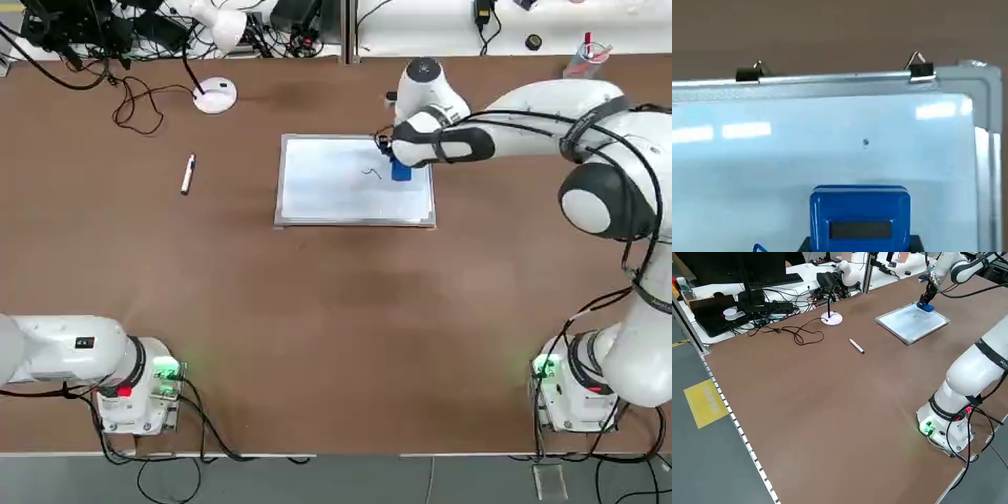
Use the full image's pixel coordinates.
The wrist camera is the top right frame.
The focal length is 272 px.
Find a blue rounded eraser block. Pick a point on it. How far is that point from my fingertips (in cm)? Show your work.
Where the fingertips would meet: pixel (864, 245), depth ≈ 15.6 cm
Blue rounded eraser block: pixel (860, 225), depth ≈ 13.2 cm
Forward = object depth - fingertip depth = 13.2 - 15.6 = -2.4 cm
Right of the fingertips ≈ -0.1 cm
Down from the fingertips ≈ -1.8 cm
Straight-line distance = √(forward² + right² + down²) = √((-2.4)² + (-0.1)² + (-1.8)²) = 3.0 cm
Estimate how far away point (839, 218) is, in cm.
13.1
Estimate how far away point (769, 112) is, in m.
0.190
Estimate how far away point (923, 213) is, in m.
0.192
